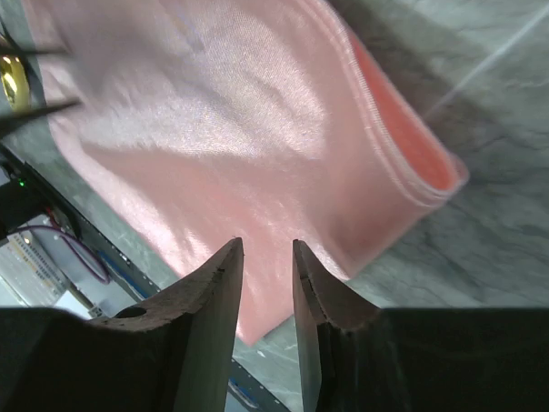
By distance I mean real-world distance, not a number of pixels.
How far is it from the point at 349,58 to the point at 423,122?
0.029m

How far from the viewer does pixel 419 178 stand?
4.33 inches

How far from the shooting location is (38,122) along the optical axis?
0.359m

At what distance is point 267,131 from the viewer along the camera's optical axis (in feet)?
0.494

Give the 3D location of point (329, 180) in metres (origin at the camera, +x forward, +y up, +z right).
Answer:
(0.143, 0.010, 0.022)

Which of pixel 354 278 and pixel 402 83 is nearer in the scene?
pixel 402 83

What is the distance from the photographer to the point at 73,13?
0.200 meters

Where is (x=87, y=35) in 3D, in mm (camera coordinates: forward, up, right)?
(203, 98, -107)

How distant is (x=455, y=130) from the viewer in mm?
101

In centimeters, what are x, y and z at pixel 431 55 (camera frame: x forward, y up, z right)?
(9.5, 4.1, 4.2)

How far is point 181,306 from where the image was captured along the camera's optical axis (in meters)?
0.081

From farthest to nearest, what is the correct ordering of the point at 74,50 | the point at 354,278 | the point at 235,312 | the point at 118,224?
the point at 118,224, the point at 74,50, the point at 354,278, the point at 235,312

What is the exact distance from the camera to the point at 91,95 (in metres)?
0.242

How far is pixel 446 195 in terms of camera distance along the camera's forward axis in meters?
0.109

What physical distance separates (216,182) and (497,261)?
0.451 feet

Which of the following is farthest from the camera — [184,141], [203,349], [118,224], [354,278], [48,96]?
[118,224]

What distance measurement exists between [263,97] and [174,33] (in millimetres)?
52

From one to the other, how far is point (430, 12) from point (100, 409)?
106 millimetres

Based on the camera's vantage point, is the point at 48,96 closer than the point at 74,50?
No

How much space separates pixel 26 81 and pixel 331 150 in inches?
11.24

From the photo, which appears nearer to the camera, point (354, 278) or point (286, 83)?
point (286, 83)

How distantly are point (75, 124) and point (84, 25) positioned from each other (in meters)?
0.097

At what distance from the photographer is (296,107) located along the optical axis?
134 millimetres
